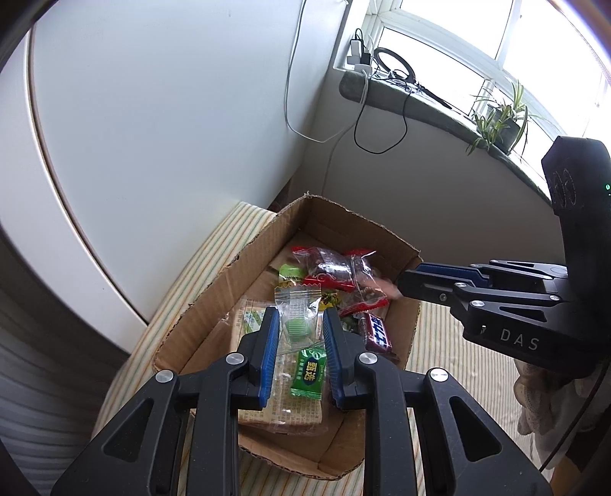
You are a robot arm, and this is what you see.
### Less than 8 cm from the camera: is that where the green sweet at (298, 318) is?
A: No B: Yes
A: No

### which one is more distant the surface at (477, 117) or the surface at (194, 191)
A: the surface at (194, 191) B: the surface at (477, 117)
B: the surface at (477, 117)

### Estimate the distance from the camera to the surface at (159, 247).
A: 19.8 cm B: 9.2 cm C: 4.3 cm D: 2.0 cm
A: 19.8 cm

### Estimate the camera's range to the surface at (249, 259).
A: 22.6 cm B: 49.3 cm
A: 22.6 cm

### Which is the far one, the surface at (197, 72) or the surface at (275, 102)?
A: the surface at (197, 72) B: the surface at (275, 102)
B: the surface at (275, 102)

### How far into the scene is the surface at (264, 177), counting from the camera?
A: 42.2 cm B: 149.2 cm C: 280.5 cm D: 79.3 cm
A: 42.2 cm

